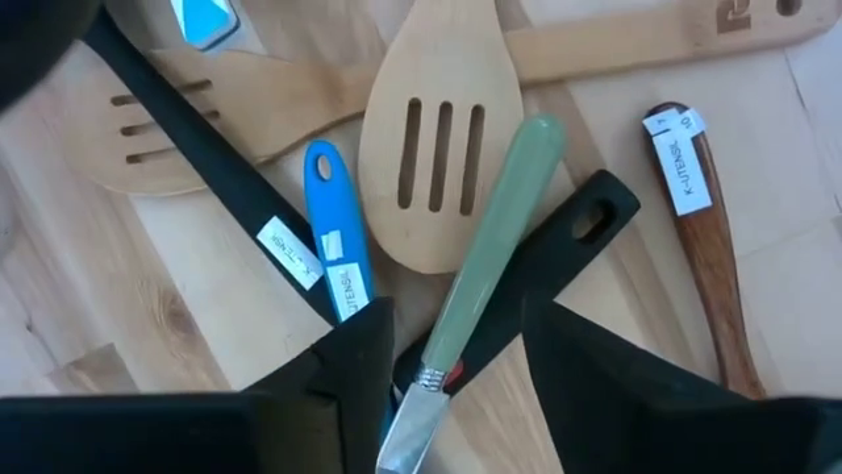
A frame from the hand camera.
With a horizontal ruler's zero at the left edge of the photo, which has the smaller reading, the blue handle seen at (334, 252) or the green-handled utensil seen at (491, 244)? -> the blue handle
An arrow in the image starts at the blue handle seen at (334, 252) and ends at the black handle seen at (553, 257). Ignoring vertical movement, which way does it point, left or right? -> right
